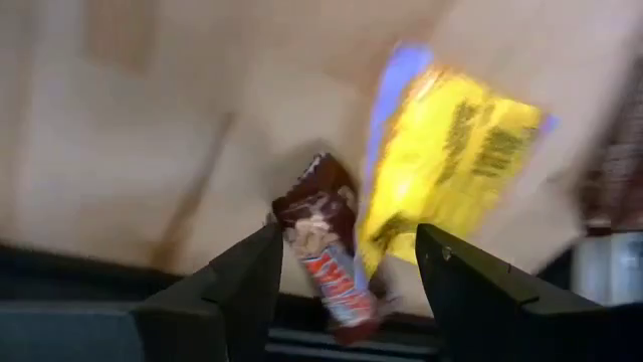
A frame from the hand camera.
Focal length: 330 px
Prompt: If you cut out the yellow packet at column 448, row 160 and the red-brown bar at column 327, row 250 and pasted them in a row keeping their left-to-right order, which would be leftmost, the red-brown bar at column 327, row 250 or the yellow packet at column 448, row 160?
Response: The red-brown bar

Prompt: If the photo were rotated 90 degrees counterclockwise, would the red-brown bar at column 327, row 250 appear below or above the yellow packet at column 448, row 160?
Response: Below

